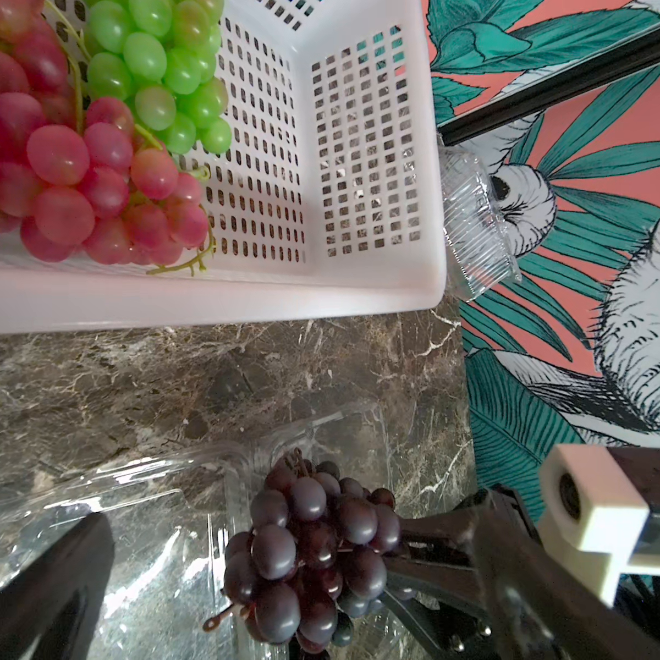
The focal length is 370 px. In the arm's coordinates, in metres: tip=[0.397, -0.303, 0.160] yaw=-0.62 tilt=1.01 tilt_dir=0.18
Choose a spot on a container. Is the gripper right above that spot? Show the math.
Container: at (175, 500)
Going straight down, the gripper lands at: (84, 464)
Error right in the picture: about 0.052 m
Error up in the picture: about -0.025 m
Picture right, in the arm's axes = (cos(yaw), sin(yaw)) = (cos(-0.62), sin(-0.62)) = (0.814, -0.581)
Picture up, in the arm's axes = (-sin(yaw), cos(yaw)) = (0.581, 0.814)
Move = error right * picture right + error up * picture up = 0.052 * (0.814, -0.581) + (-0.025) * (0.581, 0.814) = (0.028, -0.051) m
Target = tip + move = (0.397, -0.303) + (0.028, -0.051) = (0.425, -0.354) m
Distance to move = sqrt(0.028^2 + (-0.051)^2) = 0.058 m
Lined up (within 0.02 m)? 0.058 >= 0.02, so no
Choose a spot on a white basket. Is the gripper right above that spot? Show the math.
White basket: at (322, 202)
Going straight down, the gripper lands at: (84, 464)
Error right in the picture: about 0.168 m
Error up in the picture: about 0.188 m
Picture right, in the arm's axes = (cos(yaw), sin(yaw)) = (cos(-0.62), sin(-0.62)) = (0.814, -0.581)
Picture up, in the arm's axes = (-sin(yaw), cos(yaw)) = (0.581, 0.814)
Move = error right * picture right + error up * picture up = 0.168 * (0.814, -0.581) + 0.188 * (0.581, 0.814) = (0.246, 0.055) m
Target = tip + move = (0.397, -0.303) + (0.246, 0.055) = (0.643, -0.248) m
Distance to move = sqrt(0.246^2 + 0.055^2) = 0.252 m
Lined up (within 0.02 m)? 0.252 >= 0.02, so no
